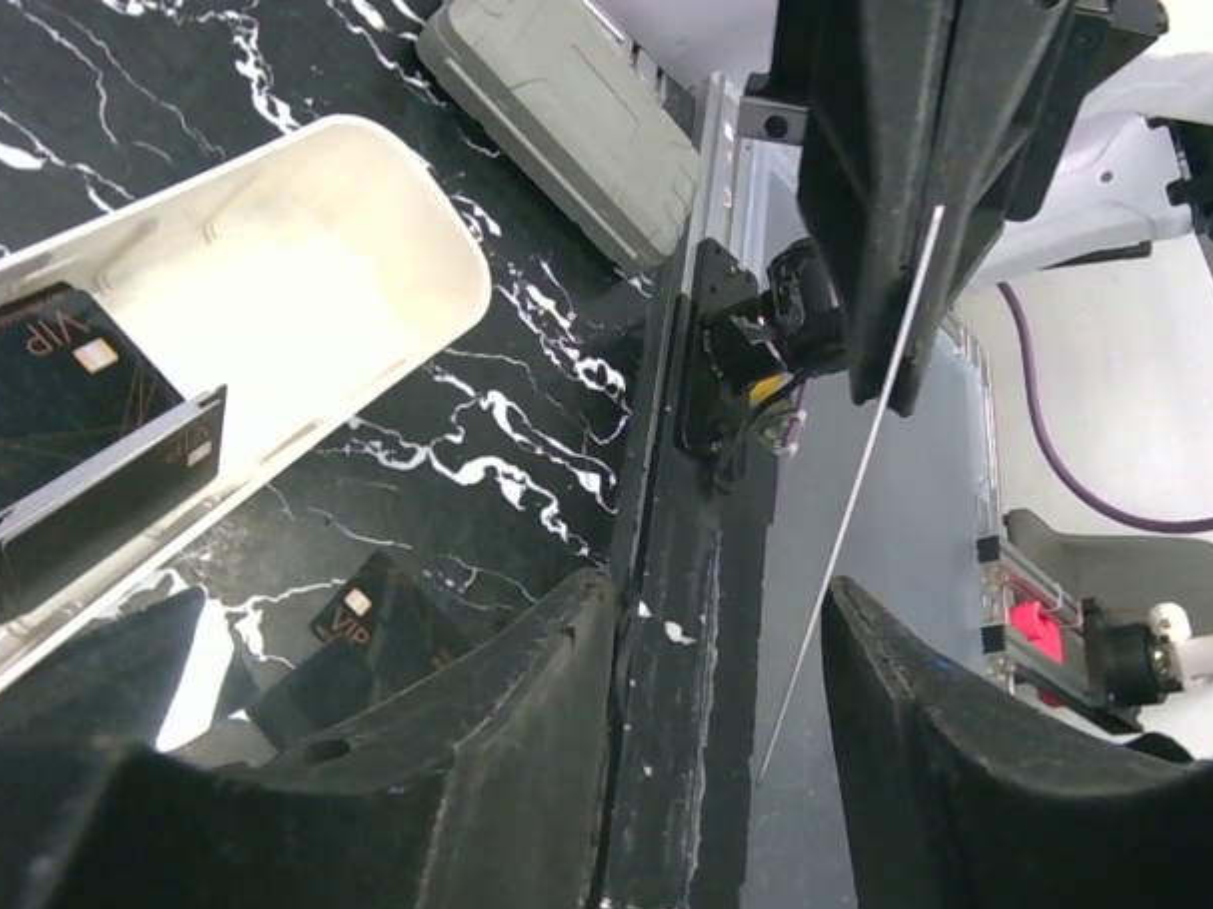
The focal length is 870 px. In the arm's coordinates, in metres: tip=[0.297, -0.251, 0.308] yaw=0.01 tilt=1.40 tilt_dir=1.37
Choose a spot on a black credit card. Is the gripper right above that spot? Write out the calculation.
Black credit card: pixel (30, 388)
Where the gripper would land: (115, 738)
Gap right in the picture ≈ -0.068 m
Gap up in the picture ≈ 0.099 m
Picture right, in the arm's axes = (cos(yaw), sin(yaw)) = (cos(0.01), sin(0.01)) = (1.000, 0.010)
Picture up, in the arm's axes = (-sin(yaw), cos(yaw)) = (-0.010, 1.000)
Move = gap right × picture right + gap up × picture up = -0.068 × (1.000, 0.010) + 0.099 × (-0.010, 1.000) = (-0.069, 0.098) m
New position = tip + move = (0.297, -0.251) + (-0.069, 0.098) = (0.228, -0.153) m
Distance to move = √((-0.069)² + 0.098²) = 0.120 m
Lined up (within 0.02 m)? 0.120 ≥ 0.02, so no
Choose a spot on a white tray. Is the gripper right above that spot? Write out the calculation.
White tray: pixel (288, 278)
Where the gripper would land: (115, 738)
Gap right in the picture ≈ 0.016 m
Gap up in the picture ≈ 0.217 m
Picture right, in the arm's axes = (cos(yaw), sin(yaw)) = (cos(0.01), sin(0.01)) = (1.000, 0.010)
Picture up, in the arm's axes = (-sin(yaw), cos(yaw)) = (-0.010, 1.000)
Move = gap right × picture right + gap up × picture up = 0.016 × (1.000, 0.010) + 0.217 × (-0.010, 1.000) = (0.014, 0.217) m
New position = tip + move = (0.297, -0.251) + (0.014, 0.217) = (0.311, -0.034) m
Distance to move = √(0.014² + 0.217²) = 0.217 m
Lined up (within 0.02 m)? 0.217 ≥ 0.02, so no
